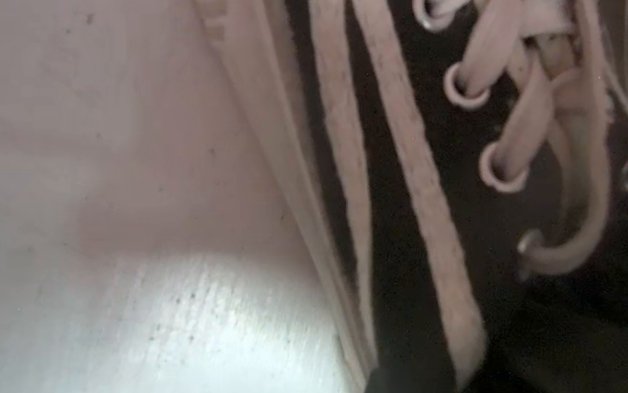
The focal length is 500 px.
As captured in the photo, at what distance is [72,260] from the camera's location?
0.114m

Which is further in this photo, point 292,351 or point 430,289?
point 292,351

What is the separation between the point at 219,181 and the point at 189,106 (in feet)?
0.060

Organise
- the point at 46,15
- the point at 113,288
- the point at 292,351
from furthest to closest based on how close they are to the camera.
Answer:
the point at 292,351 → the point at 113,288 → the point at 46,15

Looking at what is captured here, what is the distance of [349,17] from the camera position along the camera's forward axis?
7.6cm

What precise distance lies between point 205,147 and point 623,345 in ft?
0.299

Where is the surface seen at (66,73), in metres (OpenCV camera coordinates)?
(-0.047, -0.023, 0.103)

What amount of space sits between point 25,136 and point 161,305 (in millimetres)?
45

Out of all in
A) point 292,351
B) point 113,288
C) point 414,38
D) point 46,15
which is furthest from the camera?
point 292,351

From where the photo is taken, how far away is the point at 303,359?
0.149 meters

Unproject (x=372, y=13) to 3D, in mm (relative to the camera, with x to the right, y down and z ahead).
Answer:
(9, -27, 75)

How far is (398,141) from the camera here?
0.259 ft

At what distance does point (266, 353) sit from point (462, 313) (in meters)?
0.072

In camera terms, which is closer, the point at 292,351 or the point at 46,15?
the point at 46,15

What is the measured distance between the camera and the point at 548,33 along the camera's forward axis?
0.266ft

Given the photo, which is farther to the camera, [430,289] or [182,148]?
[182,148]

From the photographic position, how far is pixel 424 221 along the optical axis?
0.081m

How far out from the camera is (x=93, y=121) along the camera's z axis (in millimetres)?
108

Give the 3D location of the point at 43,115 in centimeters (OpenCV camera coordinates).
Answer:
(-5.1, -1.5, 10.4)

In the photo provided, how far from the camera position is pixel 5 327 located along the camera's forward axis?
0.369 feet

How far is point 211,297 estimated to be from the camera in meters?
0.131

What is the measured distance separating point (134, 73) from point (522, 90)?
0.078 metres

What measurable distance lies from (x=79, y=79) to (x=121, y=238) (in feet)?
0.108
